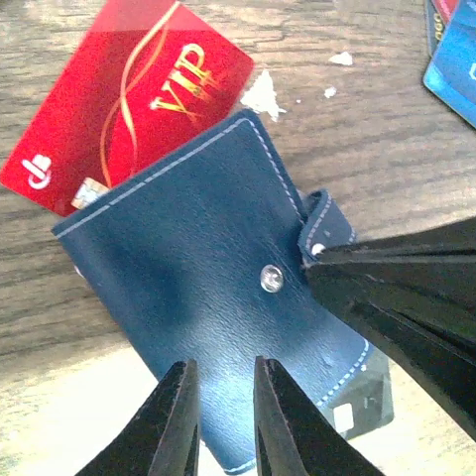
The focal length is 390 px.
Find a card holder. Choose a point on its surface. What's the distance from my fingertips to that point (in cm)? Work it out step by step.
Where the fingertips would meet: pixel (227, 382), depth: about 9.5 cm
Card holder: pixel (193, 252), depth: about 12.1 cm
Forward = object depth - fingertip depth = 12.1 - 9.5 = 2.6 cm
Right of the fingertips: about -1.0 cm
Down from the fingertips: about -3.1 cm
Total distance = sqrt(forward^2 + right^2 + down^2) = sqrt(2.6^2 + (-1.0)^2 + (-3.1)^2) = 4.2 cm
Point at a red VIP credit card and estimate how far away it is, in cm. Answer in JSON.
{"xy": [152, 78], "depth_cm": 13.4}
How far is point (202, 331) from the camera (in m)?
0.125
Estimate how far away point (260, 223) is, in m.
0.128
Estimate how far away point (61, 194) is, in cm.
12.5
